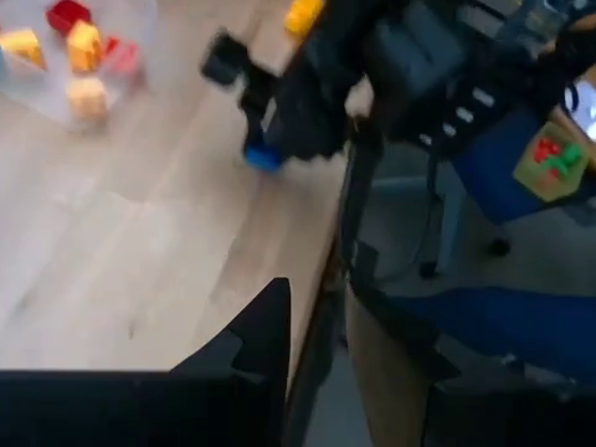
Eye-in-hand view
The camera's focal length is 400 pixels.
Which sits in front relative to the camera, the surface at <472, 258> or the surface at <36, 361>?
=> The surface at <36, 361>
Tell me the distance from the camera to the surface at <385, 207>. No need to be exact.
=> ~1.5 meters
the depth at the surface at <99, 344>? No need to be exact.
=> ~0.3 meters
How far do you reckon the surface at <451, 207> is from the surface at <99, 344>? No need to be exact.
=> ~1.4 meters
